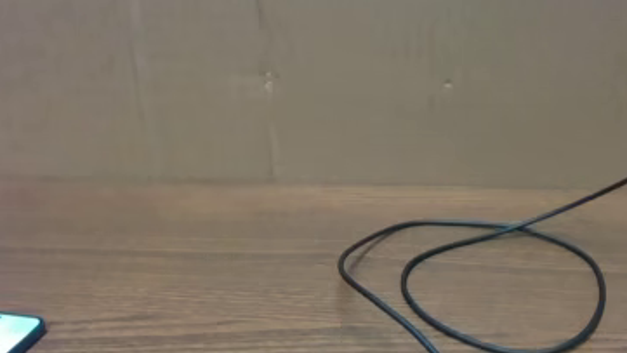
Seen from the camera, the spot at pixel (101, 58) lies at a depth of 643 mm.
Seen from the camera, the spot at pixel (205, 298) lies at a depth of 452 mm.
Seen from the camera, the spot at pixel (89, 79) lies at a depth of 655 mm.
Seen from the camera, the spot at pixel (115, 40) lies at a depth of 633 mm.
